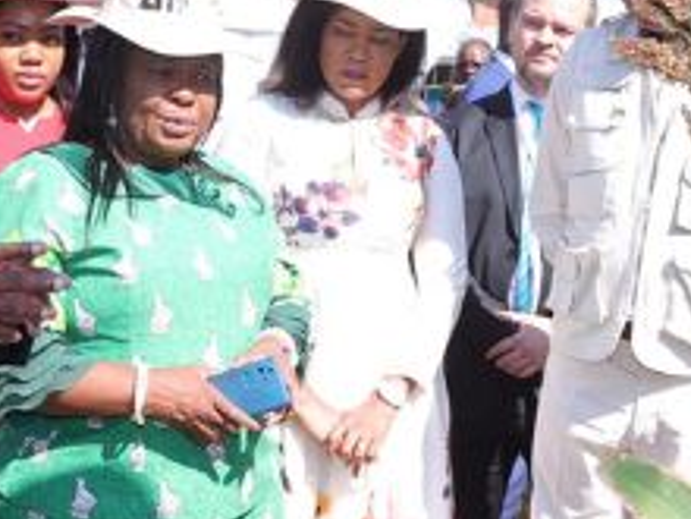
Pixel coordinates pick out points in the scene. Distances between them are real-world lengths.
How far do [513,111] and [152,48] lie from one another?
2159mm

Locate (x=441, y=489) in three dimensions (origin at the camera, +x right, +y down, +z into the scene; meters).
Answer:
(0.23, 0.55, 3.66)

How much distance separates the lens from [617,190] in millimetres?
3256

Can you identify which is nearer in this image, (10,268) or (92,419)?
(10,268)

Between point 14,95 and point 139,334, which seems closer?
point 139,334

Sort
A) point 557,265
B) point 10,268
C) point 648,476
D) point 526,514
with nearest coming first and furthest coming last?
point 648,476 < point 10,268 < point 557,265 < point 526,514

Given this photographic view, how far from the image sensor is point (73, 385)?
247 centimetres

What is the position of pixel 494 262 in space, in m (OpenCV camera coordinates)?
(0.43, 0.01, 4.39)

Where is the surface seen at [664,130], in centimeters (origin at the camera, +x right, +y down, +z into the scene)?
(68, -28, 322)

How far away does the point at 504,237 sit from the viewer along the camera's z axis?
4390 mm

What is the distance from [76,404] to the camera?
247 centimetres

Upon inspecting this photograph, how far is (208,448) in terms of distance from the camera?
257cm

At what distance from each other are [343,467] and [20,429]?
104cm

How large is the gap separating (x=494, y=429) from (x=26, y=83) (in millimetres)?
1663

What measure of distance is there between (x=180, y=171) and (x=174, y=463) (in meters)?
0.51

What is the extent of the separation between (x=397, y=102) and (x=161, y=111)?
1.00 metres

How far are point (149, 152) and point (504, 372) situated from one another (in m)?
1.98

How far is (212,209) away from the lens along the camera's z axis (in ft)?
8.79

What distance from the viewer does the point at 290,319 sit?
2874 mm

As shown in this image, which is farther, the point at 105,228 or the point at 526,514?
the point at 526,514

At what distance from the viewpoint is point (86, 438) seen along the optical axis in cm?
253

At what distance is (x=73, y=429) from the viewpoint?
2.53 m

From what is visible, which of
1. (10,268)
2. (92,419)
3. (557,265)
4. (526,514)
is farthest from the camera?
(526,514)
